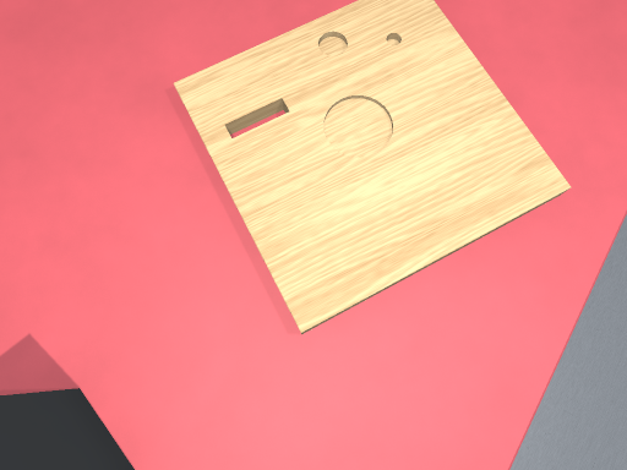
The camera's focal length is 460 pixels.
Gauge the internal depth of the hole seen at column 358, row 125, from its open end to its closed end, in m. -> 0.004 m.
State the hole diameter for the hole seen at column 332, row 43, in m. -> 0.023 m.
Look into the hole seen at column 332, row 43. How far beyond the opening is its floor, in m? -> 0.006 m.
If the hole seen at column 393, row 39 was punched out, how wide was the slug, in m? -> 0.012 m.
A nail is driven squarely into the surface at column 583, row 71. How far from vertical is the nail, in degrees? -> 0 deg.
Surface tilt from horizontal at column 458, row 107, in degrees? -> 0 deg.
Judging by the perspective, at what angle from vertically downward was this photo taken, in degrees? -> 16 deg.
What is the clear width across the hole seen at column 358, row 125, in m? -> 0.051 m.
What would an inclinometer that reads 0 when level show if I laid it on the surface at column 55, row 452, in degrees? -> 90 deg.
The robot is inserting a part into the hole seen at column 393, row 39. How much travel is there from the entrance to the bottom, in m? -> 0.007 m.
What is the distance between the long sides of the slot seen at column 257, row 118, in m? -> 0.013 m.
